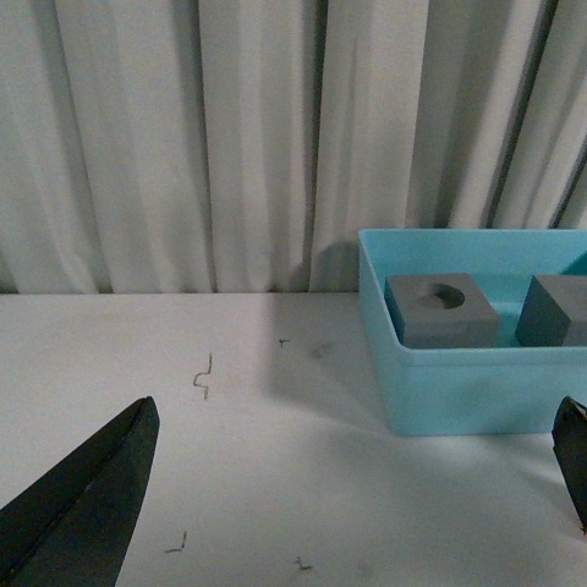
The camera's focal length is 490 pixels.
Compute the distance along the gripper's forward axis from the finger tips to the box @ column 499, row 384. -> 23.4cm
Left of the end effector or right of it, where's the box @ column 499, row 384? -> right
